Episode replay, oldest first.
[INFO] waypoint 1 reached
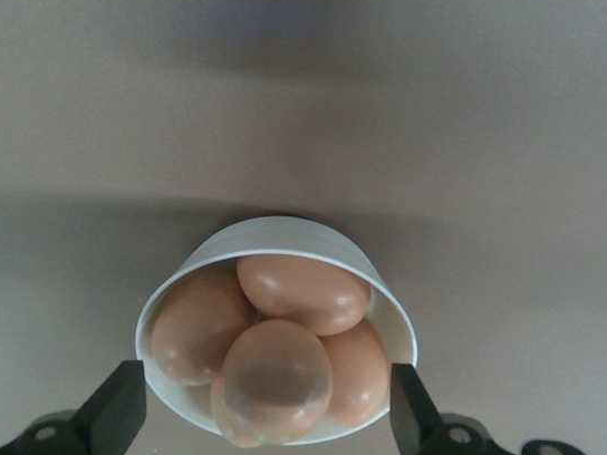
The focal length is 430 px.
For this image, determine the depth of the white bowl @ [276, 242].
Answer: Its depth is about 16.4 cm.
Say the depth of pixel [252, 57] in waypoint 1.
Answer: That's 16.2 cm.
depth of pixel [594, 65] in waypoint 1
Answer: The camera is 16.3 cm from pixel [594, 65] in waypoint 1.
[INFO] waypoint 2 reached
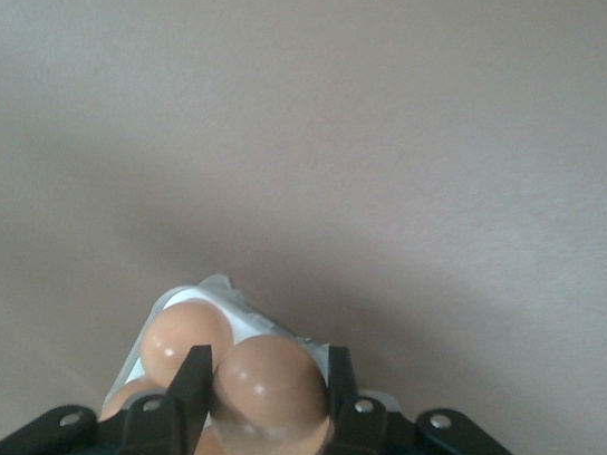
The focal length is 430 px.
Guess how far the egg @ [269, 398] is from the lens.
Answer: Roughly 13.7 cm.
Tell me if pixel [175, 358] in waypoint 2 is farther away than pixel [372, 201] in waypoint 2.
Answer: No.
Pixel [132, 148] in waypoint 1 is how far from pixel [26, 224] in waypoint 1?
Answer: Just about 7.0 cm.
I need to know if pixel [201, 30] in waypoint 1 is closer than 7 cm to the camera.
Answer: No.
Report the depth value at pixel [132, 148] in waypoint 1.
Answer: Maybe 18.1 cm.
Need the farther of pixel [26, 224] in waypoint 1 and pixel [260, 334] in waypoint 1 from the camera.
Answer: Probably pixel [26, 224] in waypoint 1.
